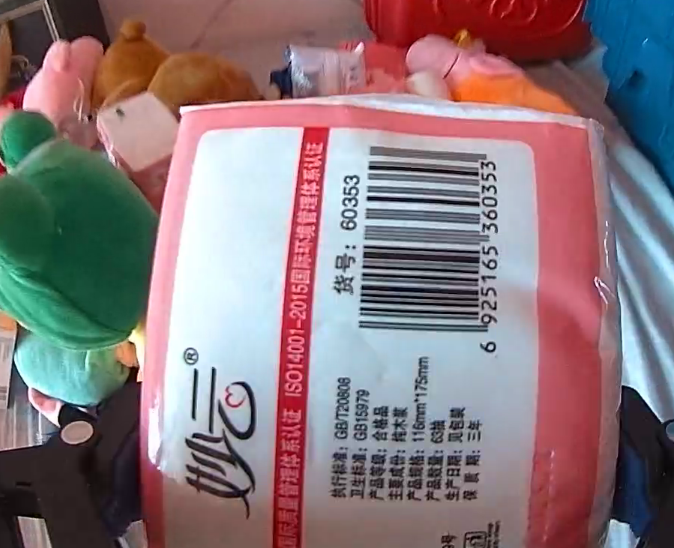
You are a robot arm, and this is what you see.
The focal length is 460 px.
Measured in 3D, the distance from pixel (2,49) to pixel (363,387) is 52.7 cm.
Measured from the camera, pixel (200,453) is 7.4 cm away.
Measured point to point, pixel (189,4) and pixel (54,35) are 19.0 cm apart.
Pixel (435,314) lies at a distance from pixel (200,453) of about 4.7 cm.
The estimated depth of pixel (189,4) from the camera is 49.1 cm.
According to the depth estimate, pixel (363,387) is 7.3 cm from the camera.
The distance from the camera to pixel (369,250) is 7.6 cm.
